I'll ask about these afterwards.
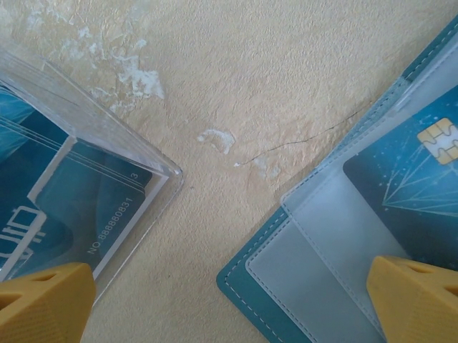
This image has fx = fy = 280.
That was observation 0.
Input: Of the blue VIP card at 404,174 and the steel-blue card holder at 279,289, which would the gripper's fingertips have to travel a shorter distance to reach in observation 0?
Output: steel-blue card holder
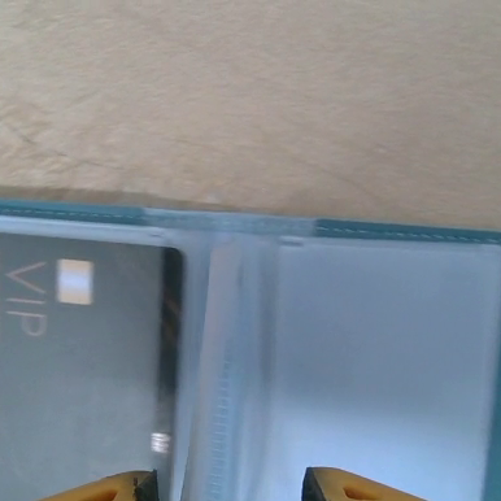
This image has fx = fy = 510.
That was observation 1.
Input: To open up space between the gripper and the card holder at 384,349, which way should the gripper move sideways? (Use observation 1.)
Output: left
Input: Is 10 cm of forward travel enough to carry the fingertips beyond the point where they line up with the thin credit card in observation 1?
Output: Yep
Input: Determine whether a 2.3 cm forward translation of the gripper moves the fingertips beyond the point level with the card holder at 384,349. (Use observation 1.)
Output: Nope
